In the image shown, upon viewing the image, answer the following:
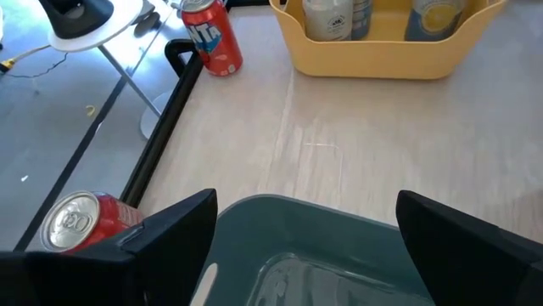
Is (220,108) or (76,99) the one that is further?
(76,99)

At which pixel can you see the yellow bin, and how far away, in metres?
(382, 55), 0.362 metres

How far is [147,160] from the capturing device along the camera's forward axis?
40.4 centimetres

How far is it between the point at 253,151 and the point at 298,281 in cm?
18.1

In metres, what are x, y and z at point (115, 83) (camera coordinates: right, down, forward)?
(-1.201, -0.545, 2.066)

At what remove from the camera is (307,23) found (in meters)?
0.372

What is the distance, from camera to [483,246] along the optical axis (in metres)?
0.064

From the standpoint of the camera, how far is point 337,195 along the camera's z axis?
1.108 feet

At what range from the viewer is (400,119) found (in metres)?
0.374

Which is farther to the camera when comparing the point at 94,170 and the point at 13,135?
the point at 13,135

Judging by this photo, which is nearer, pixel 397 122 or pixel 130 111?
pixel 397 122

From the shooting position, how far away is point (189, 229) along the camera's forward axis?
3.27 inches

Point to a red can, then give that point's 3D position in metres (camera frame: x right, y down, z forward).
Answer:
(81,222), at (-0.170, 0.058, 0.239)

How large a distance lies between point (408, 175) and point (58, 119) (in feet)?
7.888

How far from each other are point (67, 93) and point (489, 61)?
2617 millimetres

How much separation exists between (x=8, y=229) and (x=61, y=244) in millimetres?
1910

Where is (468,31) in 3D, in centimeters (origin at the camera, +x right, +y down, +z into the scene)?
(22.2, -14.1, 30.9)

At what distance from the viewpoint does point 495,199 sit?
0.301 metres

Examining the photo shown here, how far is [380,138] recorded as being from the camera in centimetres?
36.5
